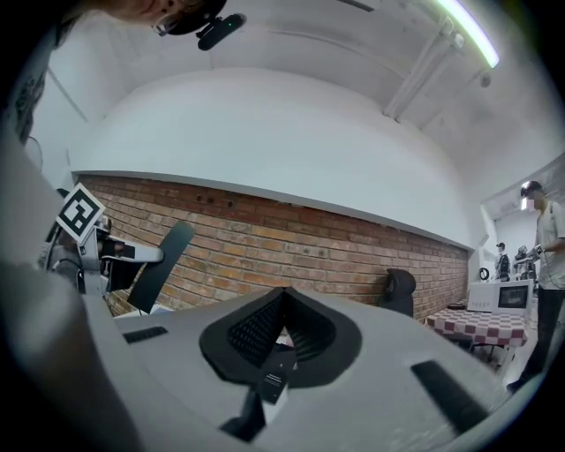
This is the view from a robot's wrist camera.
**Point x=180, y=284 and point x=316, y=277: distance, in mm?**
695 mm.

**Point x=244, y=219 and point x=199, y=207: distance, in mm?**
274 mm.

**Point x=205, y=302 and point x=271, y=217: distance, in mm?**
544 mm.

